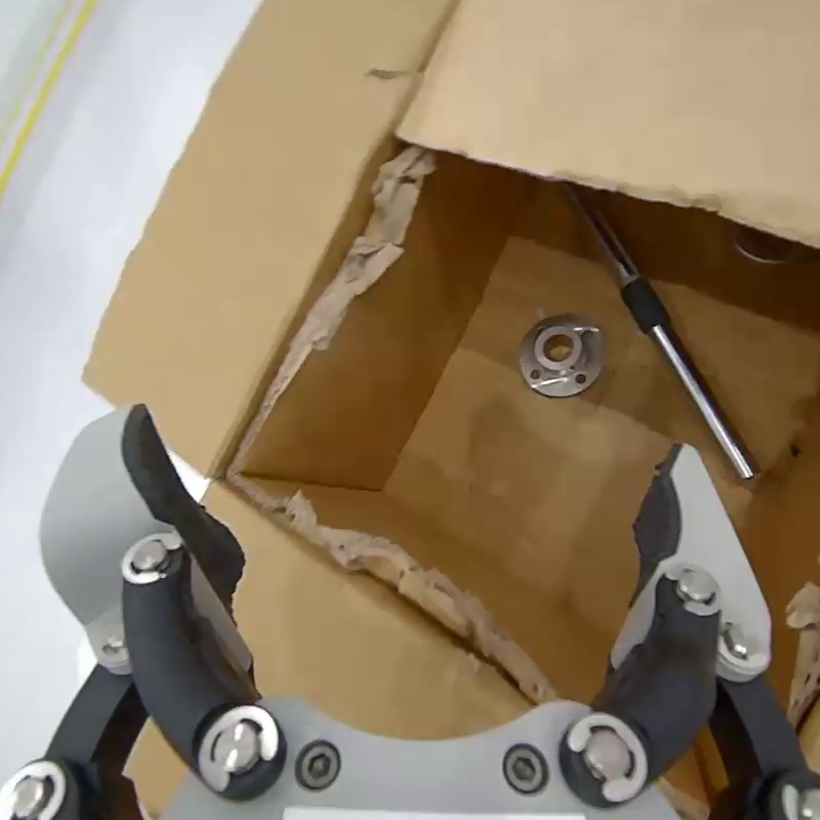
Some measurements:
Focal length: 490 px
[request] I'd like to know the width of the flange. Measure in centimetres. Leave out the unit.
[reply] 5.6
[request] Of the flange and the rod, which has the smaller depth?
[reply] rod
[request] Distance of the rod at (686, 368) relative to the flange at (562, 357) in centimetres? Leave out the unit.
[reply] 7.6
